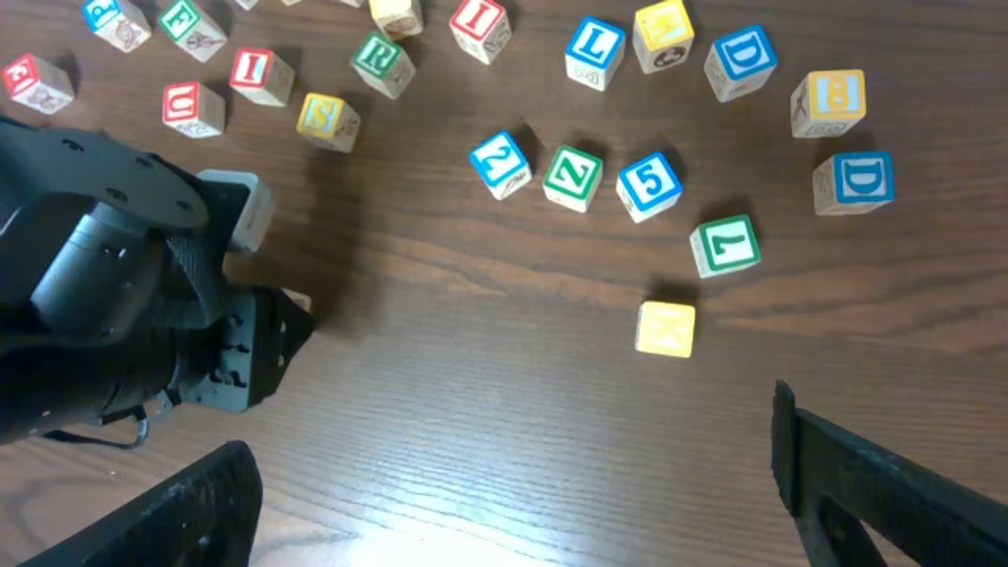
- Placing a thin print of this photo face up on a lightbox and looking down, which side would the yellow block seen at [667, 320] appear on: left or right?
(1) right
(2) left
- (1)
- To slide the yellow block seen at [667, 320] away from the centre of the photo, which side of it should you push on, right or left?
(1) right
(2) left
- (2)
